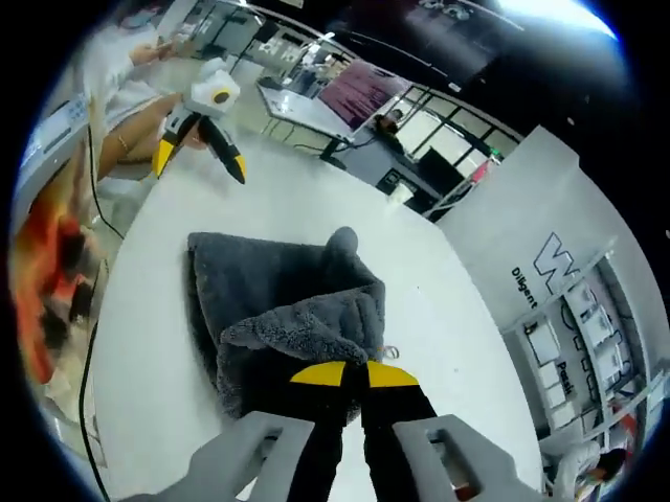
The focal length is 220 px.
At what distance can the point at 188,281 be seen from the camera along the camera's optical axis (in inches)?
8.05

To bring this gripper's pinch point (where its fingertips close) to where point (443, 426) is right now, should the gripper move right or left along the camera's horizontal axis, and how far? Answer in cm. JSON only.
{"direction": "right", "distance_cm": 1.9}

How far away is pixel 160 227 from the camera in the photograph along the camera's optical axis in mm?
212

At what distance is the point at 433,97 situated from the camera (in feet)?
11.66

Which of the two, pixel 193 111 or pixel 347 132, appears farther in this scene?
pixel 347 132

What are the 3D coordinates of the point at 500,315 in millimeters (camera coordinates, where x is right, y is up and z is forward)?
(1795, -651, 2055)

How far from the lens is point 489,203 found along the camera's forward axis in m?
2.25

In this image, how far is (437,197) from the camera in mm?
2612

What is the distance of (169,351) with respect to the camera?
147mm

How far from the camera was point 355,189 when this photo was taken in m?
0.70

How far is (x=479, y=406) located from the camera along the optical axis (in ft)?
1.24

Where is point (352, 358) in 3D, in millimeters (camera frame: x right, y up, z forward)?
(3, -53, 110)

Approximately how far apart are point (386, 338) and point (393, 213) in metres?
0.53

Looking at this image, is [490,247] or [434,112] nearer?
[490,247]

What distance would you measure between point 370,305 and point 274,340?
6.7 cm

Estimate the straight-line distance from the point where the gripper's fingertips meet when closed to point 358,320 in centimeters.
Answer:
1.9

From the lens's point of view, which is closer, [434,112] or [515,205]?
[515,205]

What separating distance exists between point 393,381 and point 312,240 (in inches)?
13.12

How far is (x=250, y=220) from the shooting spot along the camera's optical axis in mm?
329

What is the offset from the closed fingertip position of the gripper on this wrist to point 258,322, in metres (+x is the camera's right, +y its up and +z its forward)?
(-0.068, 0.015, 0.002)

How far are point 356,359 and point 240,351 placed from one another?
8.4cm

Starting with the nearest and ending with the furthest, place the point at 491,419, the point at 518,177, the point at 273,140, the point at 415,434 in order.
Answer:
the point at 415,434 → the point at 491,419 → the point at 273,140 → the point at 518,177

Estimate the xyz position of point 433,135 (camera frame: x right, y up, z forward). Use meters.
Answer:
(1.687, 2.390, 3.539)

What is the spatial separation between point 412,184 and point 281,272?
244.4 cm

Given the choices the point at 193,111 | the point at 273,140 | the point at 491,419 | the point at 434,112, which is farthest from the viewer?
the point at 434,112

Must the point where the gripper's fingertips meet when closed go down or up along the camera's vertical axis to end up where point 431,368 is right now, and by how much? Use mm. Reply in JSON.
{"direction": "down", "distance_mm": 157}

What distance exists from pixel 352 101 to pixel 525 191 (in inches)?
100.22
